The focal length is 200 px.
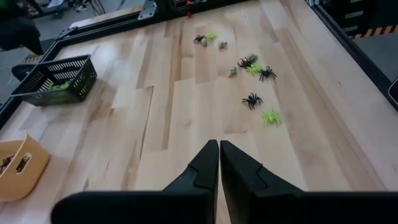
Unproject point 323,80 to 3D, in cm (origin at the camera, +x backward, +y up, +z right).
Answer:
(-32.0, 5.3, 19.7)

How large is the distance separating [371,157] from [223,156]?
242 millimetres

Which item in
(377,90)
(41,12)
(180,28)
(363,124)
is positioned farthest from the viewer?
(41,12)

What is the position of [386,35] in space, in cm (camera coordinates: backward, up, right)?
(-145.6, 56.9, 135.4)

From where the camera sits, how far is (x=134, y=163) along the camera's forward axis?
0.307 metres

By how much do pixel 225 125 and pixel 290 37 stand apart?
0.809 feet

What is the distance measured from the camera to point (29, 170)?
1.017ft

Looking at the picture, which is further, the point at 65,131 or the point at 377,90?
the point at 65,131

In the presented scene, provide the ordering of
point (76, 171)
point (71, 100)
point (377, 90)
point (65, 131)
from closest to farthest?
point (377, 90)
point (76, 171)
point (65, 131)
point (71, 100)

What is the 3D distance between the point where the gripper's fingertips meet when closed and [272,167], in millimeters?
173

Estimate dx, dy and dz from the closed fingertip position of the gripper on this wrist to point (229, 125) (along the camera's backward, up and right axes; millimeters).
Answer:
(-199, 0, 34)

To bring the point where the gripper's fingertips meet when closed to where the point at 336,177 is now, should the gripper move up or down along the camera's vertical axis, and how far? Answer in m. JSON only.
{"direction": "down", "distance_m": 0.054}

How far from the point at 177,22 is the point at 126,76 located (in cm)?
22.9

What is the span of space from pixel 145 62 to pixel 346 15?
0.577 meters

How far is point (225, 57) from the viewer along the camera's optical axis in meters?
0.416

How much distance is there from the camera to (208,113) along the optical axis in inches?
13.17

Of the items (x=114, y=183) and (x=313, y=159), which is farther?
(x=114, y=183)

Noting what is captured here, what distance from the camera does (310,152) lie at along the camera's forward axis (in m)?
0.254

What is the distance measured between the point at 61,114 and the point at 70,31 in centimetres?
38.0

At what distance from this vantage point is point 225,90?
35.8 cm

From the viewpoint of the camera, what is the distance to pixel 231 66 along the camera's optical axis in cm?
39.4

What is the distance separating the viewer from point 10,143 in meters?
0.352

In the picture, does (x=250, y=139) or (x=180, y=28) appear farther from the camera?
(x=180, y=28)

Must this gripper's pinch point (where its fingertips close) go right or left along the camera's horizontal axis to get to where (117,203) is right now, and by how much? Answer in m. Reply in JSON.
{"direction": "left", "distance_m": 0.025}

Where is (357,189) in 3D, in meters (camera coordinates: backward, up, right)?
(-0.218, -0.082, 0.172)

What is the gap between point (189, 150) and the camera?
11.73 inches

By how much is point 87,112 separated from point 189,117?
22.6 centimetres
